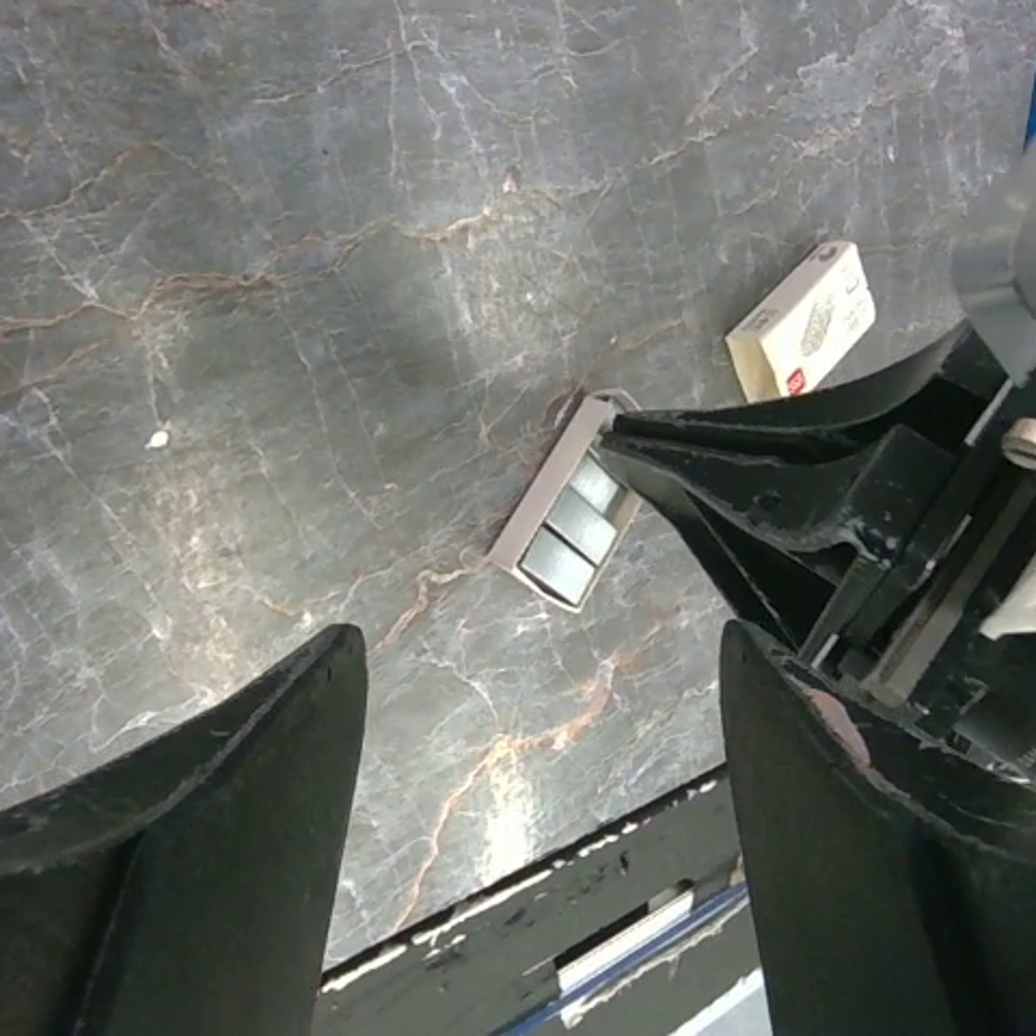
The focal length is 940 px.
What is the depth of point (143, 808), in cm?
7.6
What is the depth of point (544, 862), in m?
0.313
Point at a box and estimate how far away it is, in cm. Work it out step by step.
Pixel: (812, 318)
Endpoints: (742, 390), (861, 271)
Size in the image = sqrt((861 - 742)^2 + (390 - 271)^2) = 168 px
Real size ≈ 5.7 cm
Distance from the camera = focal length * real size / size in the image = 940 * 5.7 / 168 = 31.9 cm
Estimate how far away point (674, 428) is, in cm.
23.1
